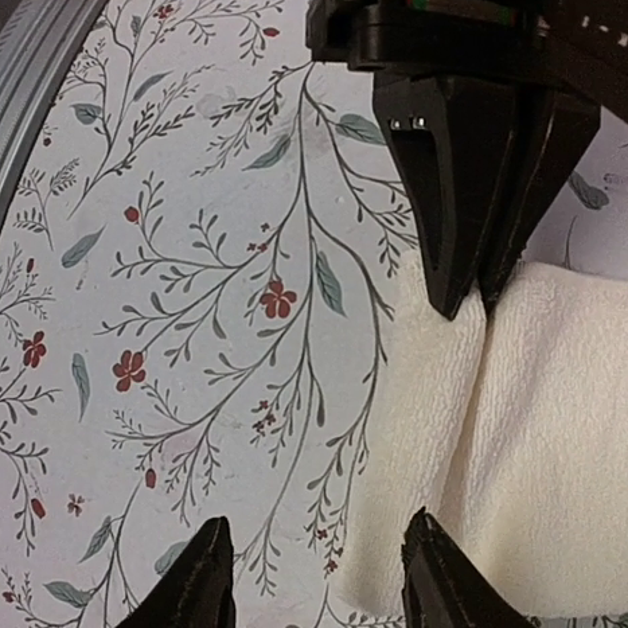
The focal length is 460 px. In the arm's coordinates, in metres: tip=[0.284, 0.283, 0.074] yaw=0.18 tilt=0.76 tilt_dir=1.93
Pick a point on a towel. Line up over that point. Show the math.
Towel: pixel (589, 496)
Where the gripper would land: (351, 499)
Offset right in the picture ≈ 0.084 m
Offset up in the picture ≈ -0.005 m
Picture right, in the arm's axes = (cos(yaw), sin(yaw)) = (cos(0.18), sin(0.18)) = (0.984, 0.179)
Picture up, in the arm's axes = (-sin(yaw), cos(yaw)) = (-0.179, 0.984)
Move = offset right × picture right + offset up × picture up = 0.084 × (0.984, 0.179) + (-0.005) × (-0.179, 0.984) = (0.084, 0.010) m
Target = tip + move = (0.284, 0.283) + (0.084, 0.010) = (0.368, 0.293) m
Length of the move = √(0.084² + 0.010²) = 0.085 m
Lined up to begin with (within 0.02 m)? 0.085 ≥ 0.02, so no
